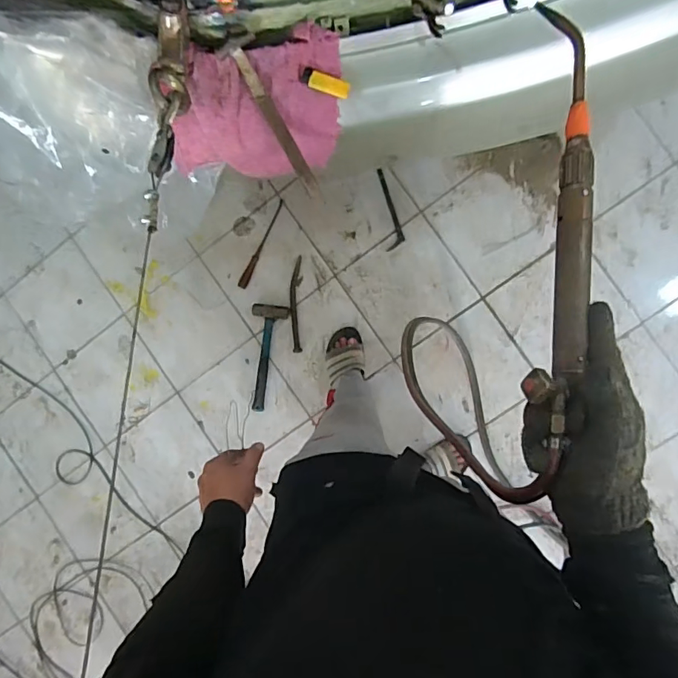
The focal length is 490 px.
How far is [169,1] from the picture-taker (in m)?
0.789

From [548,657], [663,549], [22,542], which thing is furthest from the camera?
[22,542]

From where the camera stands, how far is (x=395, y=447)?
145.0 cm

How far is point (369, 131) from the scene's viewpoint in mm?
1469

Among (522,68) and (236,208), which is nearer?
(522,68)

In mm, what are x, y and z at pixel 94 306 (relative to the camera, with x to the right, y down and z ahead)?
(-824, -101, 1637)

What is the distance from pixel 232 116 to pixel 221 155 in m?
0.069

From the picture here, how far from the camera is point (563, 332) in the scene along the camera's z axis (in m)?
0.413

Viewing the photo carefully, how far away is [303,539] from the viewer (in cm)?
42.7

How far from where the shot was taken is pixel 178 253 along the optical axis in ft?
5.086

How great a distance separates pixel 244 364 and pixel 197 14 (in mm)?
900

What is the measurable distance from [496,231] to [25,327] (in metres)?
1.579

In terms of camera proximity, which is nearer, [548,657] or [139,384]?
[548,657]

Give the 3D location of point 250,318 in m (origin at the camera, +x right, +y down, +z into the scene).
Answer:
(-0.276, -0.054, 1.526)

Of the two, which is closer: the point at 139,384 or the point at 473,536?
the point at 473,536

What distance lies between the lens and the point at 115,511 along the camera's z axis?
59.56 inches

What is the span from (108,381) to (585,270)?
1565mm

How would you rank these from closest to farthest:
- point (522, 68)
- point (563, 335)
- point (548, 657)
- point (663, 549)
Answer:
point (548, 657) < point (563, 335) < point (522, 68) < point (663, 549)

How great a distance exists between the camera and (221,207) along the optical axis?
1603mm

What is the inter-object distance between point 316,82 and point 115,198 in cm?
43.2

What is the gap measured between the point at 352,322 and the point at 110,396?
852mm

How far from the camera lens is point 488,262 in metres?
1.505

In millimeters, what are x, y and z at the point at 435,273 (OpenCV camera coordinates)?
(289, -187, 1510)
